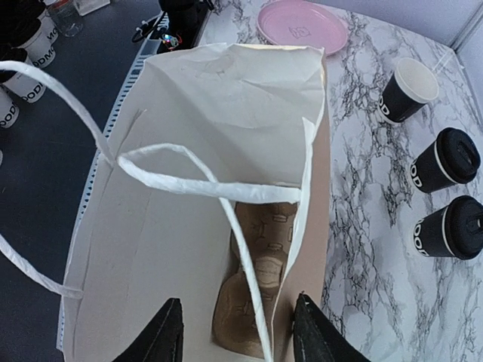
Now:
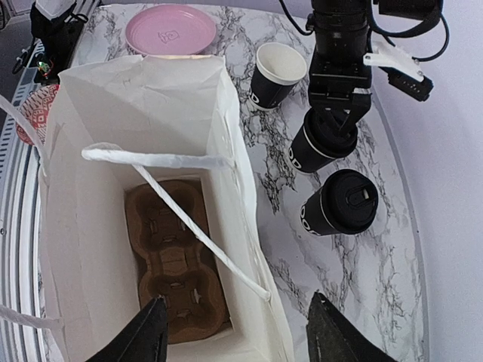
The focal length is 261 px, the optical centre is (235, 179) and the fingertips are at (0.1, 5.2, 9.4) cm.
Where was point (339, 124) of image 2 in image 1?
[473, 152]
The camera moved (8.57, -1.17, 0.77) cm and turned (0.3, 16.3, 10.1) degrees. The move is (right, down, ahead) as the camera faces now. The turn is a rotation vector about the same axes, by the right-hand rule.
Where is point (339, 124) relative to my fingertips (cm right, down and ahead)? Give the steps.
Same point in image 1: (473, 152)
Lens distortion: too large to triangulate
Depth: about 29.8 cm
Right of the camera: about 12.9 cm
Down from the camera: about -6.7 cm
Offset = (right, down, depth) - fingertips = (12.9, -6.7, 29.8) - (0.1, 5.2, 9.4) = (12.8, -11.9, 20.4) cm
Would the fingertips close on that exact spot? no
